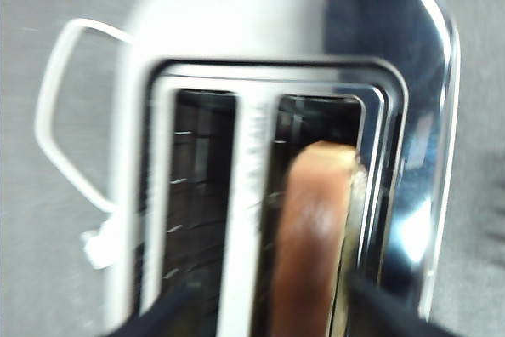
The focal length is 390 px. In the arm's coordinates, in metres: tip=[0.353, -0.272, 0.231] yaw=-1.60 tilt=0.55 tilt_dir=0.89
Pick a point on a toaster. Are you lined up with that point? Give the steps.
Toaster: pixel (229, 85)
Going straight down, the gripper lands at: (277, 282)
Gap right in the image ≈ -0.038 m
Gap up in the image ≈ 0.079 m
Image right, in the arm's axes = (cos(yaw), sin(yaw)) = (cos(-1.60), sin(-1.60)) = (-0.029, -1.000)
Image up, in the arm's axes = (-sin(yaw), cos(yaw)) = (1.000, -0.029)
Move = gap right × image right + gap up × image up = -0.038 × (-0.029, -1.000) + 0.079 × (1.000, -0.029) = (0.080, 0.036) m
Target = tip + move = (0.353, -0.272) + (0.080, 0.036) = (0.433, -0.236) m
Length of the move = √(0.080² + 0.036²) = 0.088 m
Lined up (within 0.02 m)? 0.088 ≥ 0.02, so no
